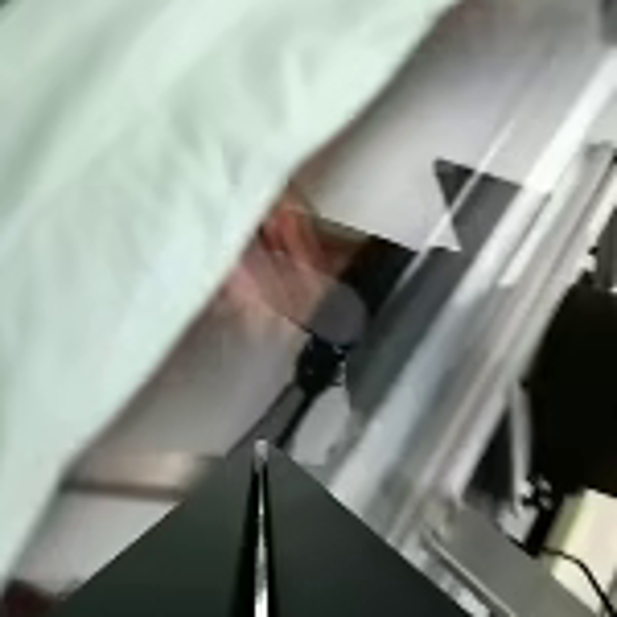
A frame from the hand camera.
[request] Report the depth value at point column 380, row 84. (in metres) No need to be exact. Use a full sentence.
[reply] Looking through the camera, point column 380, row 84 is about 0.38 m away.
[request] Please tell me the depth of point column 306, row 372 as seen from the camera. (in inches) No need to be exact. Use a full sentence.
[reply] The distance between the lens and point column 306, row 372 is 16 in.
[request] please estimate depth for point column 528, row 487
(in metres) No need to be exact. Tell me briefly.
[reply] Point column 528, row 487 is at a depth of 0.71 m.
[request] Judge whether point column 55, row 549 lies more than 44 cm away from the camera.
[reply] no
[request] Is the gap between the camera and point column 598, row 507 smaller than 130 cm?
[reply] yes
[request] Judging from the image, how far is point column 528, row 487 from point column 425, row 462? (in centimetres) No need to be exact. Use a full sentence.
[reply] The vector from point column 528, row 487 to point column 425, row 462 has a length of 18 cm.
